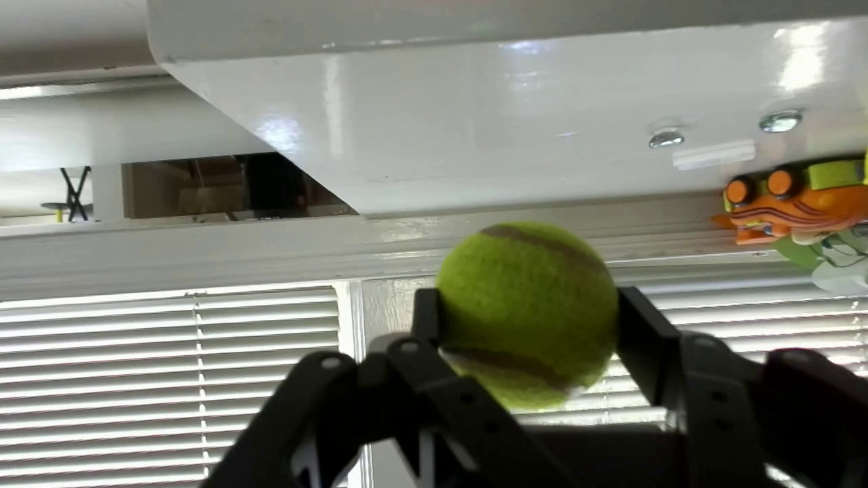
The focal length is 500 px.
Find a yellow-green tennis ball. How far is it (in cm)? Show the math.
Pixel: (529, 293)
Opposite edges: (523, 221), (534, 409)
Size in pixels = sqrt((534 - 523)^2 + (409 - 221)^2) = 188 px
Physical size: about 5.7 cm
Depth = focal length * physical size / size in pixels = 500 * 5.7 / 188 = 15.2 cm
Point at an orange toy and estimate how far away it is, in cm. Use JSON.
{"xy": [805, 198], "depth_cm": 43.2}
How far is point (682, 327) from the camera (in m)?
0.63
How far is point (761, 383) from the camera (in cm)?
11.5
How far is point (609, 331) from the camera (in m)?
0.14
